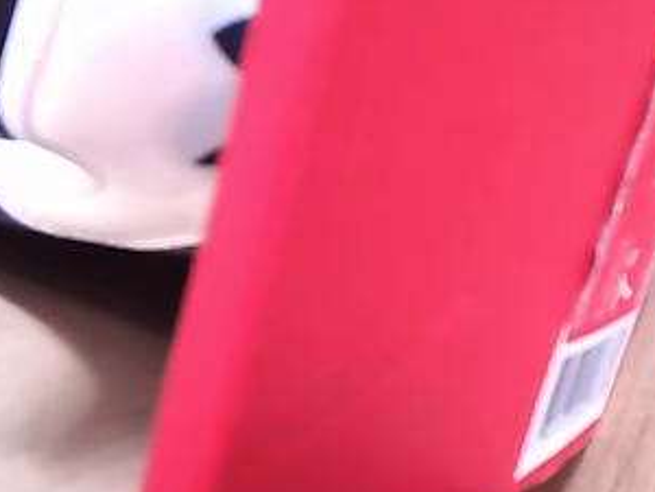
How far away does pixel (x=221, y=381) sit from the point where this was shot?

7.0 centimeters.

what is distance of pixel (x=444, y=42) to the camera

7.6 centimeters.

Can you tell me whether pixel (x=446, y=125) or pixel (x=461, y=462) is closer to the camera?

Pixel (x=446, y=125).

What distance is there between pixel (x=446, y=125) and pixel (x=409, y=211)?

0.8 centimeters.

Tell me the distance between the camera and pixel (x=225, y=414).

7.1 centimeters.

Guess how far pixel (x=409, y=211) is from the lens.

8.2 centimeters.

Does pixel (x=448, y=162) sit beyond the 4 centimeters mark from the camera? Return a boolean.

True

